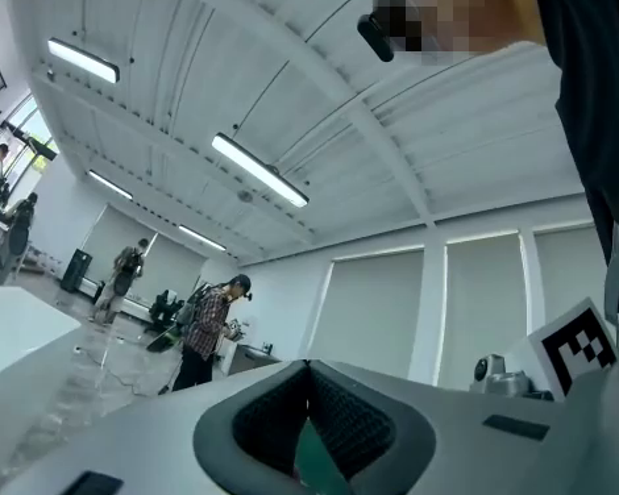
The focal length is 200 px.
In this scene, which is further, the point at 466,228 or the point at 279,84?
the point at 466,228

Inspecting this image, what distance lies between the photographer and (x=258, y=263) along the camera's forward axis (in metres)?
5.124

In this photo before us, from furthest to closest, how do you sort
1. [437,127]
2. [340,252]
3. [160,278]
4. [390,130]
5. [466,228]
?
[160,278] > [340,252] > [466,228] > [390,130] > [437,127]

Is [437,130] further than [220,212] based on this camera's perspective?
No

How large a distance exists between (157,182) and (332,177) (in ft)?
11.454

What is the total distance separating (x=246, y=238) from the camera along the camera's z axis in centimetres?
469.8

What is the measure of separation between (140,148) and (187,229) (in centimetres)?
212.8

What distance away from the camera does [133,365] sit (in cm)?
192.1

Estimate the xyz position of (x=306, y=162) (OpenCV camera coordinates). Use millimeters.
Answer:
(-35, -981, 2221)

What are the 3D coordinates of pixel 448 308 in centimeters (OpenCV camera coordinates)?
(146.0, 61.6, 178.5)

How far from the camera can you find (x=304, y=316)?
306.4 cm

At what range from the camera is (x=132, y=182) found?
10.787 feet

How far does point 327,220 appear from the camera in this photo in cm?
313.0

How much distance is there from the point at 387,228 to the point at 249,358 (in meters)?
2.768

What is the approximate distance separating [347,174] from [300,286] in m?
2.101

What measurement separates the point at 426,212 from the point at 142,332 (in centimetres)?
585.9

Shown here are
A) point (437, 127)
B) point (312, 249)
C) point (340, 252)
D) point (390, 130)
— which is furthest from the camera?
point (312, 249)

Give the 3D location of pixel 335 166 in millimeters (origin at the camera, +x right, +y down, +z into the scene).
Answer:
(287, -910, 2161)

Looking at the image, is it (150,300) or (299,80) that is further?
(150,300)

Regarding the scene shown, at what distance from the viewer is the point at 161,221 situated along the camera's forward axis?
14.389 feet

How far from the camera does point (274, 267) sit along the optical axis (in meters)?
4.441

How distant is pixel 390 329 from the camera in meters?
2.124

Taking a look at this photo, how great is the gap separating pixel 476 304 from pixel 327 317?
1.953 metres
